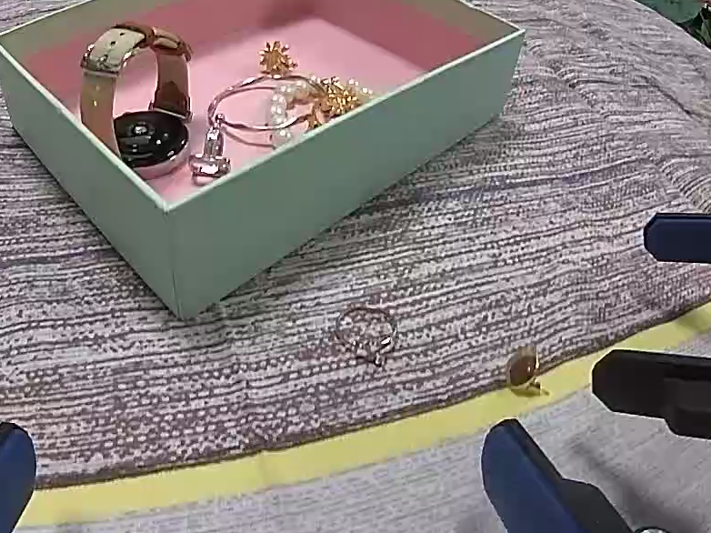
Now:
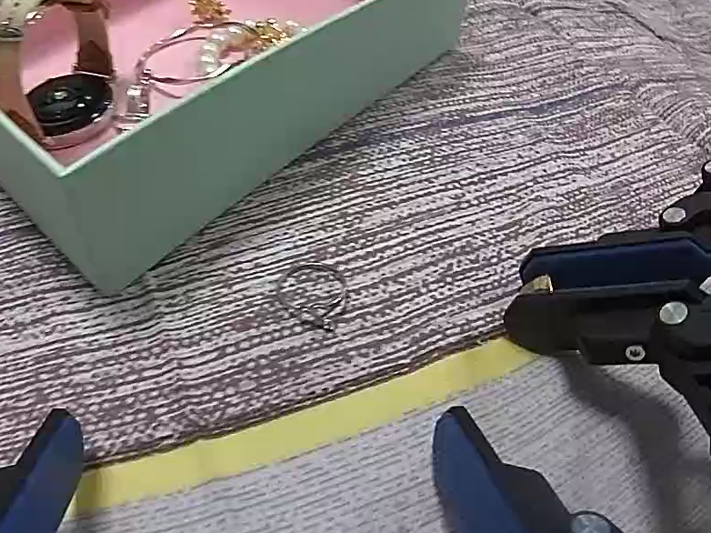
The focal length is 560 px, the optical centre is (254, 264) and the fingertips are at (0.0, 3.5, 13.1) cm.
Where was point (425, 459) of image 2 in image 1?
[458, 480]
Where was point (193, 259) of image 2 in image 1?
[260, 293]
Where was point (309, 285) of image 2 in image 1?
[364, 324]
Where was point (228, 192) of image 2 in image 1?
[295, 236]
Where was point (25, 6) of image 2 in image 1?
[121, 46]
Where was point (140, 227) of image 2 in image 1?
[220, 262]
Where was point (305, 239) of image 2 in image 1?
[360, 284]
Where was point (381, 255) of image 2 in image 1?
[426, 303]
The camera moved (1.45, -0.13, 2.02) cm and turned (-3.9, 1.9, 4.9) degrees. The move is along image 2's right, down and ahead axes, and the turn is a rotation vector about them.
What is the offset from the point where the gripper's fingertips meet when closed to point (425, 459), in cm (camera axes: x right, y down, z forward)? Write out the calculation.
In image 1: (458, 480)
Lens distortion: too large to triangulate
Depth by eye ≈ 12.3 cm
Right of the camera ≈ 4.1 cm
Down from the camera ≈ 4.6 cm
Offset = (right, down, depth) - fingertips = (4.1, 4.6, 12.3) - (0.0, 3.5, 13.1) = (4.1, 1.1, -0.8) cm
Would the fingertips close on that exact spot? maybe
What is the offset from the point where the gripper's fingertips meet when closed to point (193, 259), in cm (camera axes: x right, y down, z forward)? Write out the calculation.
In image 1: (260, 293)
Lens distortion: small
With the camera's turn undone = (260, 293) rotated by (3.9, -1.9, -4.9) degrees = (242, 255)
Disparity in x = 242 - 193 = 49 px
Pixels from centre = 242 - 254 = -12 px
Depth = (focal length × move right - pixels from centre × move ahead) / disparity = (560 × 1.45 - (-12) × 2.02) / 49 = (812 - (-24.24)) / 49 = 836.24 / 49 = 17.1 cm
Right of the camera = (x - centre x) × depth / focal length = (193 - 254) × 17.1 / 560 = -1.9 cm
Down from the camera = (y - centre y) × depth / focal length = (259 - 264) × 17.1 / 560 = -0.2 cm
Offset = (right, down, depth) - fingertips = (-1.9, -0.2, 17.1) - (0.0, 3.5, 13.1) = (-1.9, -3.7, 4.0) cm
Would the fingertips close on that exact spot? no
